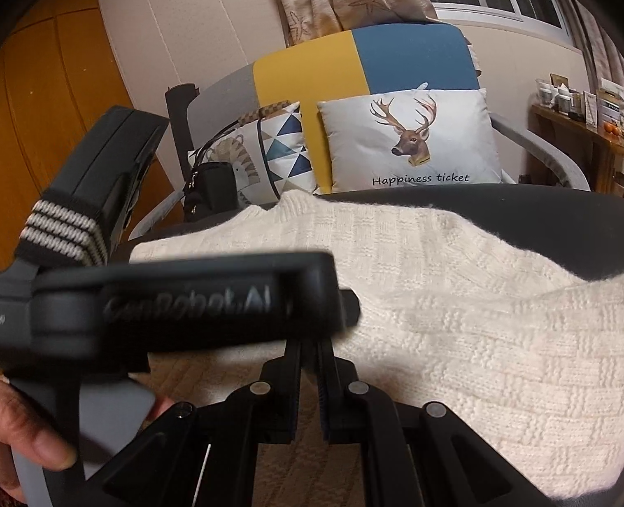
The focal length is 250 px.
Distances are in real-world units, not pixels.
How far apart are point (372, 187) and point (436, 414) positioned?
25.84 inches

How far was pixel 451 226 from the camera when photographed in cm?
19.7

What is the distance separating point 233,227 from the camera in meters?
0.308

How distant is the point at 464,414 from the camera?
0.089m

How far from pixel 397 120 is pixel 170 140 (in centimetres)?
120.7

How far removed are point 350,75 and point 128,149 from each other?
2.605 ft

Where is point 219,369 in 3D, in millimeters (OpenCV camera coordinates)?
(-67, 82, 160)

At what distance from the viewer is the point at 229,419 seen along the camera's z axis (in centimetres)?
5.8

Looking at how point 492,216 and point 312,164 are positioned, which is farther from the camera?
point 312,164

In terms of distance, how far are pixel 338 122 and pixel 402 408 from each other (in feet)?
2.325

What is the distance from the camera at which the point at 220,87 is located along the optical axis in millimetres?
789

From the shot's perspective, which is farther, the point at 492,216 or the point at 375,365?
the point at 492,216

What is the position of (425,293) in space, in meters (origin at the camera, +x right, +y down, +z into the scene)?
(0.078, 0.027, 0.161)

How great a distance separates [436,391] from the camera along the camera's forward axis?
0.348 ft

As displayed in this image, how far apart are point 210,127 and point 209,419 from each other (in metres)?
1.032

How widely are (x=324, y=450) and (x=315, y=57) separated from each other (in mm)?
919

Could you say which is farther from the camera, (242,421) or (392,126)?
(392,126)

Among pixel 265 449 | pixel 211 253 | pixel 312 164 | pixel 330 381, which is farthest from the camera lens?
pixel 312 164

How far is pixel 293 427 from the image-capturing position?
0.207ft

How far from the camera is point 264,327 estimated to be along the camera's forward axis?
0.063 metres

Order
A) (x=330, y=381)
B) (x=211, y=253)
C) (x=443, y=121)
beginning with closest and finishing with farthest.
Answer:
(x=330, y=381)
(x=211, y=253)
(x=443, y=121)

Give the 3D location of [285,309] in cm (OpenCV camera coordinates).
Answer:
(-0.7, 1.5, 6.8)

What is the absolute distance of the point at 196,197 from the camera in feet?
2.517
